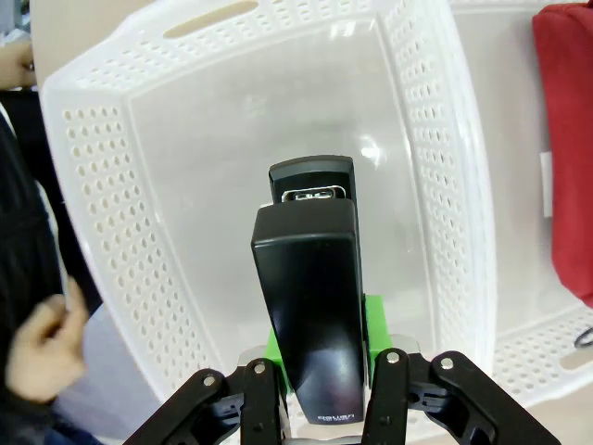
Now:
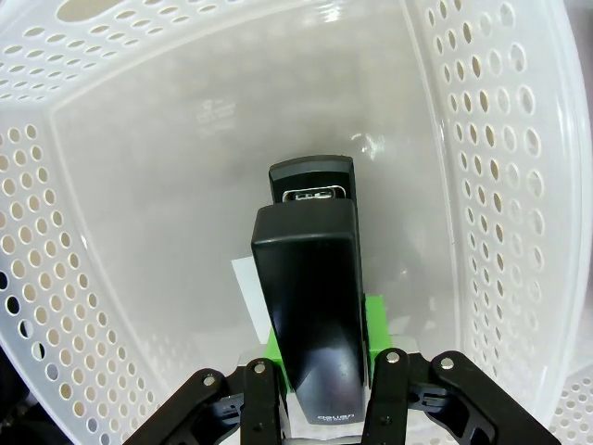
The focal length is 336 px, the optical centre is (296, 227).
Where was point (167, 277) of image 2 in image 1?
[213, 219]
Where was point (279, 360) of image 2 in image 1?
on the gripper
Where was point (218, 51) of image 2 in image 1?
[256, 63]
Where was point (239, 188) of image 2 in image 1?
[269, 153]
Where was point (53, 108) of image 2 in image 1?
[131, 97]
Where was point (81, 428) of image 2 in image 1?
[137, 334]
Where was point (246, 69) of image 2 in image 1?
[274, 75]
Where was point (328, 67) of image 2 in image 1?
[328, 74]
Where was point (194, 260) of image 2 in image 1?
[235, 206]
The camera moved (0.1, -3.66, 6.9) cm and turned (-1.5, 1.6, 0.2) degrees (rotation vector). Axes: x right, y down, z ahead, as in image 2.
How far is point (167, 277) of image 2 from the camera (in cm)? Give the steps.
Same point in image 1: (213, 219)
Lens distortion: too large to triangulate
Depth by eye ≈ 16.2 cm
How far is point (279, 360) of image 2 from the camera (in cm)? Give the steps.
Same point in image 1: it moves with the camera, so can't triangulate
Depth by eye ≈ 11.0 cm
